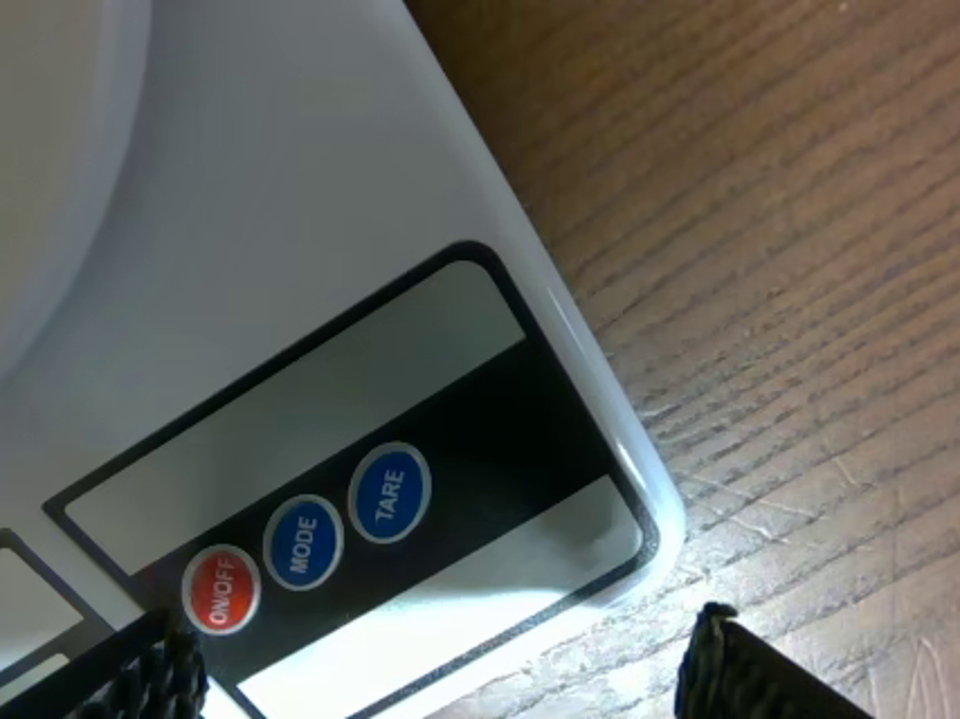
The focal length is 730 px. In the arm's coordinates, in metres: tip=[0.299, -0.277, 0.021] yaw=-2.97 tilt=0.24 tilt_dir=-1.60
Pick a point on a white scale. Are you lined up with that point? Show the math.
White scale: at (304, 446)
Where the gripper would land: (437, 612)
Error right in the image ≈ -0.018 m
Error up in the image ≈ 0.027 m
Image right, in the arm's axes = (cos(yaw), sin(yaw)) = (cos(-2.97), sin(-2.97)) = (-0.985, -0.171)
Image up, in the arm's axes = (-sin(yaw), cos(yaw)) = (0.171, -0.985)
Move = error right * image right + error up * image up = -0.018 * (-0.985, -0.171) + 0.027 * (0.171, -0.985) = (0.022, -0.024) m
Target = tip + move = (0.299, -0.277) + (0.022, -0.024) = (0.321, -0.301) m
Distance to move = sqrt(0.022^2 + (-0.024)^2) = 0.033 m
Lined up (within 0.02 m)? 0.033 >= 0.02, so no
